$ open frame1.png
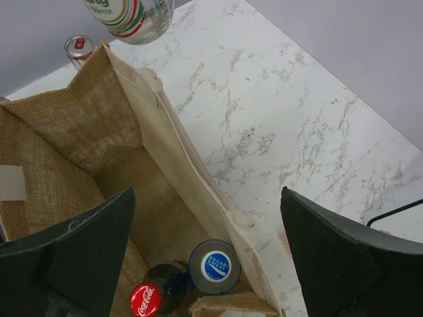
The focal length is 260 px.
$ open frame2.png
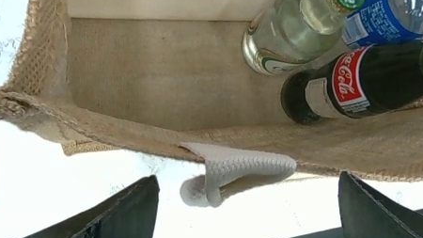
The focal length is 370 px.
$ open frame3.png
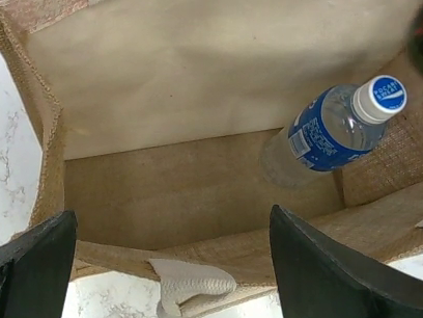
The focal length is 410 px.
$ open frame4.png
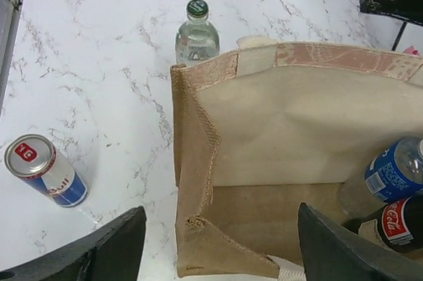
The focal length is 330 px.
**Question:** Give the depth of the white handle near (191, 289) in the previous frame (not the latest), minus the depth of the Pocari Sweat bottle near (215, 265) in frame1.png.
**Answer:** -6.6 cm

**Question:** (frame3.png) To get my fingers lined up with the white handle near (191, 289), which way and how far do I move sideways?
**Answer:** 0.9 cm right

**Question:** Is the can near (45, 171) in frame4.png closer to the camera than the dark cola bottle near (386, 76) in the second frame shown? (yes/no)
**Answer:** no

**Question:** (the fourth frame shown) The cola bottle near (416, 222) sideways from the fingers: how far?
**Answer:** 20.0 cm right

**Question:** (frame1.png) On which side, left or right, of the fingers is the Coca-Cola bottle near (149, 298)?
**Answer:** left

